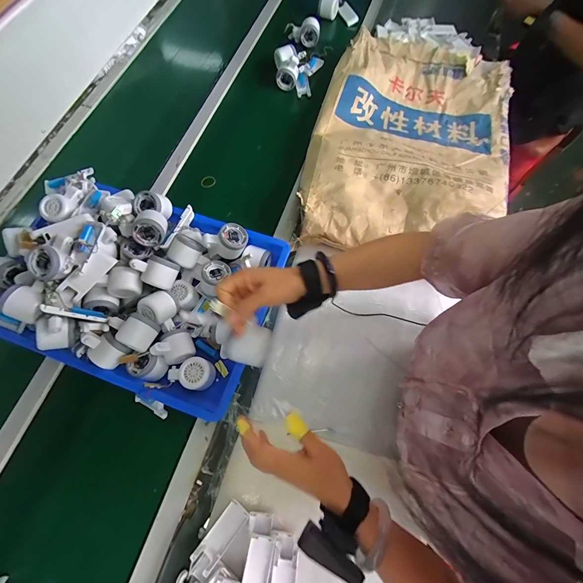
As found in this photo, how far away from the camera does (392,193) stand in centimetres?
62.9

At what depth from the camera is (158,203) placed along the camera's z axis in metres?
0.58

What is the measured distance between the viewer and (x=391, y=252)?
1.318ft

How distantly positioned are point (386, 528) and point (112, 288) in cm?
56.6

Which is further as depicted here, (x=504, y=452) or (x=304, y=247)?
(x=304, y=247)

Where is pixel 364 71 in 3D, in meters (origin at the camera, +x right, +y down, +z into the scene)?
(0.201, -0.601, 0.788)

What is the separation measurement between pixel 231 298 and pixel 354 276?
0.587 ft

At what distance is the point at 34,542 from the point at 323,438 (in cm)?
54.0

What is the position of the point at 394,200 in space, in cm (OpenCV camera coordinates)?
(22.4, -19.7, 62.6)

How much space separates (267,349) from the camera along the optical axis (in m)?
0.42

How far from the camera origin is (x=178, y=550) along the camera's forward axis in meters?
0.47

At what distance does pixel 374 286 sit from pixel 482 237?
0.15m

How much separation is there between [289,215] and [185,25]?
123.2cm

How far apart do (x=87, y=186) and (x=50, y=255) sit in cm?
21.9

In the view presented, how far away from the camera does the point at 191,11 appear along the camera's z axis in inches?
48.75

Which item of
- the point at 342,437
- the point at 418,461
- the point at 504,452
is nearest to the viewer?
the point at 504,452

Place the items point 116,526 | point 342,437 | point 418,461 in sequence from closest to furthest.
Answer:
point 418,461 < point 342,437 < point 116,526

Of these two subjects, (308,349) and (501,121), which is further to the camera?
(501,121)

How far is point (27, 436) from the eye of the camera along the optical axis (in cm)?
56.2

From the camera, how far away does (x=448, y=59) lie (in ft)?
2.80

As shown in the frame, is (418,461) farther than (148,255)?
No

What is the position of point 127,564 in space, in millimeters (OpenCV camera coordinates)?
(-319, 533, 563)

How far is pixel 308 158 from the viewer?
27.25 inches
